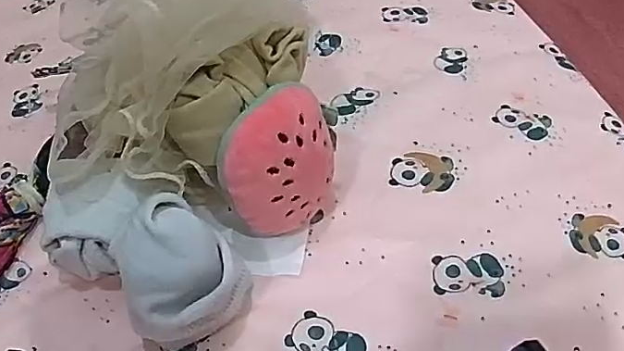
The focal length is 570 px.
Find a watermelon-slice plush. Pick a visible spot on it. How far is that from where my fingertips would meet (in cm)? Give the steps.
Where the fingertips would meet: at (268, 331), depth ≈ 13.1 cm
Watermelon-slice plush: at (275, 164), depth ≈ 23.4 cm
Forward = object depth - fingertip depth = 23.4 - 13.1 = 10.3 cm
Right of the fingertips ≈ 0.3 cm
Down from the fingertips ≈ -4.2 cm
Total distance = sqrt(forward^2 + right^2 + down^2) = sqrt(10.3^2 + 0.3^2 + (-4.2)^2) = 11.1 cm
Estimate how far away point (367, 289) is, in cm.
25.4
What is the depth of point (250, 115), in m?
0.230
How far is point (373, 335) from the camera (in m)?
0.237
